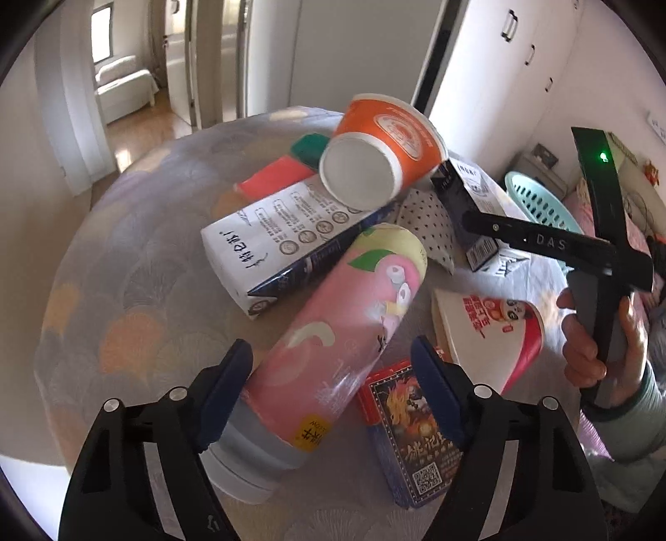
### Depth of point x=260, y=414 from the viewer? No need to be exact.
Approx. 9cm.

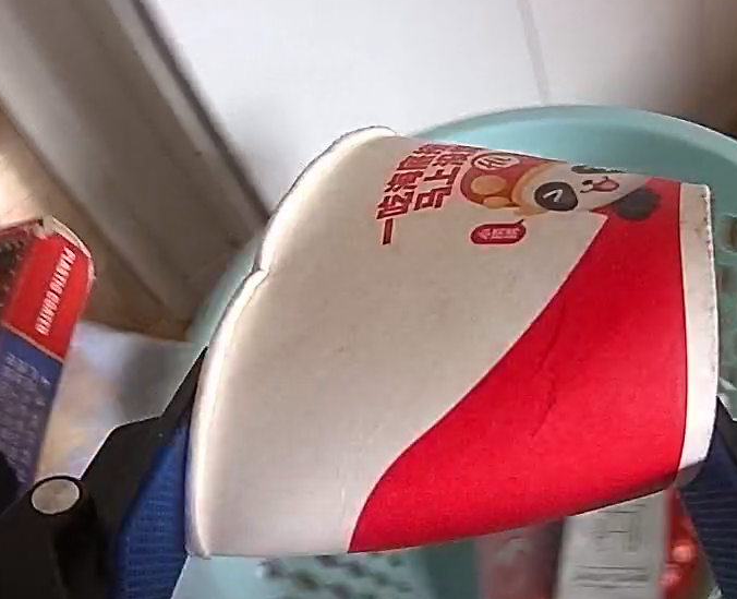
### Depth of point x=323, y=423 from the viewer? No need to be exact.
Approx. 9cm.

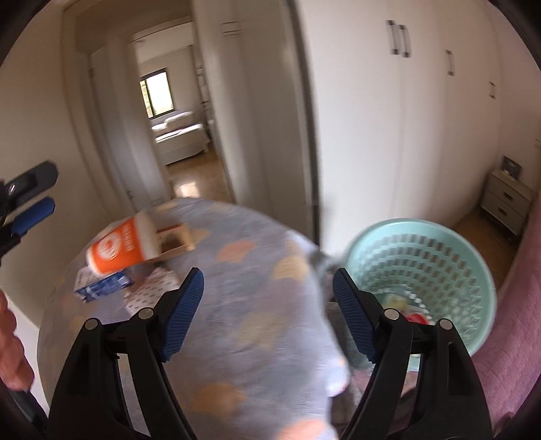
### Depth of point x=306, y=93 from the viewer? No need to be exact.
Approx. 42cm.

